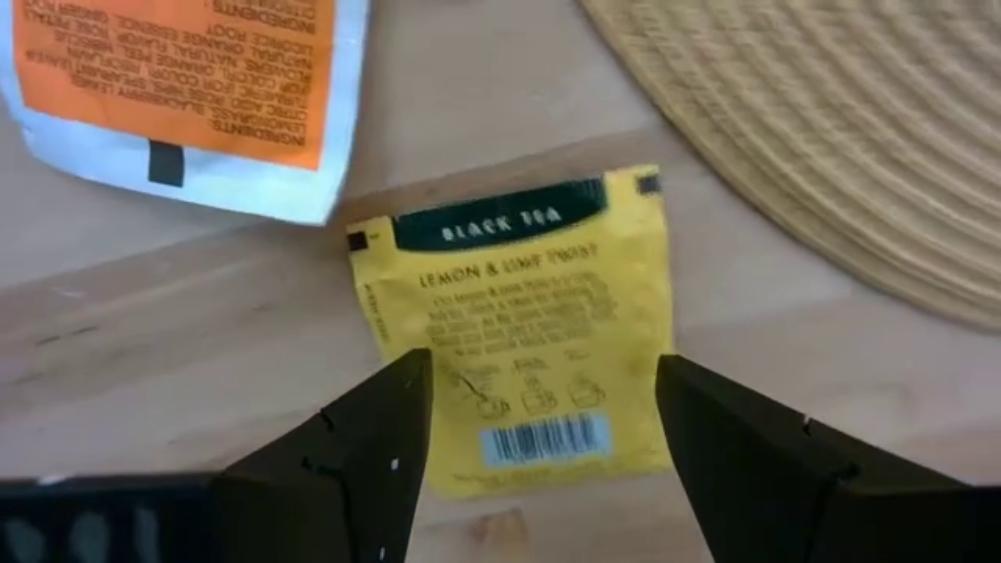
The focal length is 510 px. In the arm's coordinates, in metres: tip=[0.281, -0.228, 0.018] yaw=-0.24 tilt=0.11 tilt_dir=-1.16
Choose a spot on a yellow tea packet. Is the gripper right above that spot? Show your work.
Yellow tea packet: pixel (516, 327)
Going straight down, the gripper lands at: (548, 359)
Offset right in the picture: about -0.007 m
Offset up in the picture: about 0.008 m
Picture right, in the arm's axes = (cos(yaw), sin(yaw)) = (cos(-0.24), sin(-0.24)) = (0.971, -0.238)
Picture up, in the arm's axes = (-sin(yaw), cos(yaw)) = (0.238, 0.971)
Move = offset right * picture right + offset up * picture up = -0.007 * (0.971, -0.238) + 0.008 * (0.238, 0.971) = (-0.005, 0.009) m
Goal = tip + move = (0.281, -0.228) + (-0.005, 0.009) = (0.276, -0.219) m
Distance to move = sqrt((-0.005)^2 + 0.009^2) = 0.010 m
Lined up (within 0.02 m)? 0.010 < 0.02, so yes
